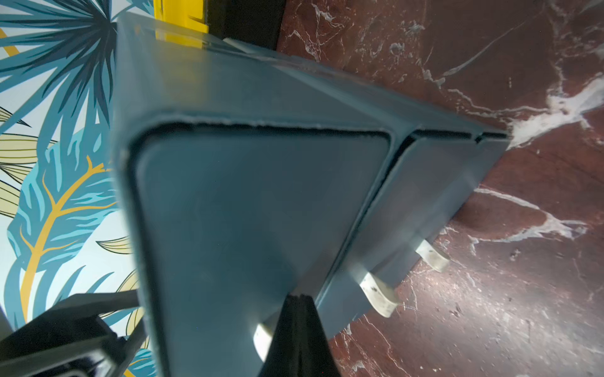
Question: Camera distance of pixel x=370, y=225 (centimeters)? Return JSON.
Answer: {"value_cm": 10.4}

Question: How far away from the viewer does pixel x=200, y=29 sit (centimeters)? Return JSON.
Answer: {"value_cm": 29.7}

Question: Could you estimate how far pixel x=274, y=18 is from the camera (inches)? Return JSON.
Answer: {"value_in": 14.0}

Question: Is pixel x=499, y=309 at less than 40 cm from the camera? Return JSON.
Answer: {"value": true}

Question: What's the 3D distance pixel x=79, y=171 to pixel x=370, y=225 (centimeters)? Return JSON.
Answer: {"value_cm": 60.2}

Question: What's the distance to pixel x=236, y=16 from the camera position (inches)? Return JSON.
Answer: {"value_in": 12.7}

